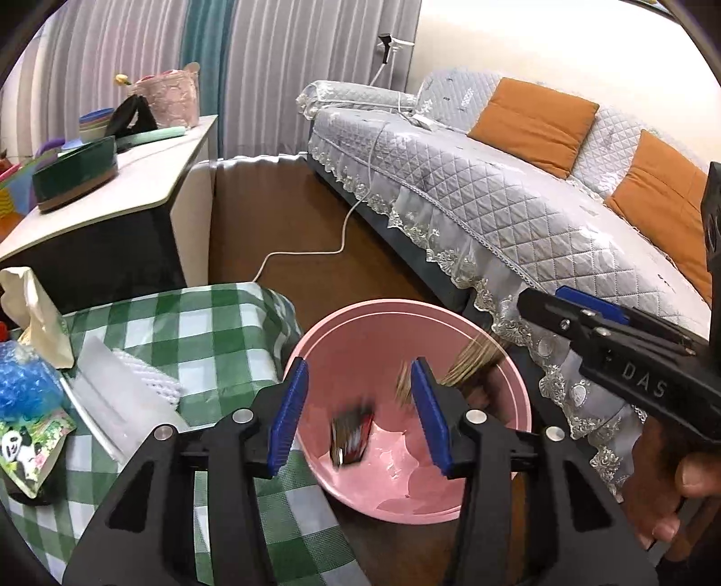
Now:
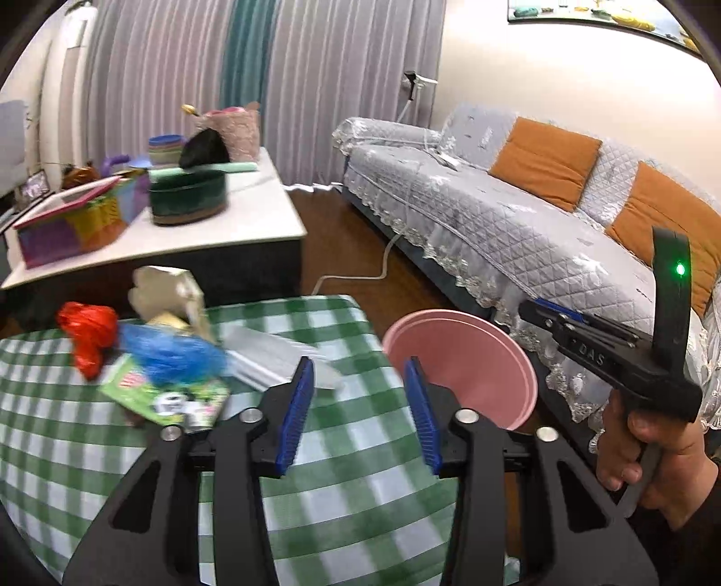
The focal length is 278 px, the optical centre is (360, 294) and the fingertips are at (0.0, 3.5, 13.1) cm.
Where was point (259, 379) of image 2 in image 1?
[95, 420]
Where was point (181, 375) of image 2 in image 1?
[18, 411]
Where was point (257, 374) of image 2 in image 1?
[93, 413]
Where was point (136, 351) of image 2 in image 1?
out of view
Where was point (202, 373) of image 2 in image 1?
[39, 408]
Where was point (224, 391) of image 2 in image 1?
[58, 433]
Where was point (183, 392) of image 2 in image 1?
[21, 432]
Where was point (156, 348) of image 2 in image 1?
out of view
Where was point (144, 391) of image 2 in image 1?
out of view
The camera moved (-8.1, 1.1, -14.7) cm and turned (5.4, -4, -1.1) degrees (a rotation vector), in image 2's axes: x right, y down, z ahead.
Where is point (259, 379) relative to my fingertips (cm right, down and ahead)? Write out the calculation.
In image 1: (95, 420)
Lens distortion: too large to triangulate
Estimated depth: about 26.3 cm
Right of the camera: about -10.4 cm
Down from the camera: about 8.8 cm
From the fingertips = (right, down, depth) - fingertips = (-10.4, 8.8, 26.3) - (0.0, 3.5, 13.1) = (-10.4, 5.3, 13.2) cm
Is that point where the fingertips would close? no
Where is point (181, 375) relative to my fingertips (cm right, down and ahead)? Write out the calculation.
In image 1: (18, 411)
Lens distortion: too large to triangulate
Estimated depth: about 20.8 cm
Right of the camera: about -16.5 cm
Down from the camera: about 7.5 cm
From the fingertips = (right, down, depth) - fingertips = (-16.5, 7.5, 20.8) - (0.0, 3.5, 13.1) = (-16.5, 4.0, 7.7) cm
Is that point where the fingertips would close? no
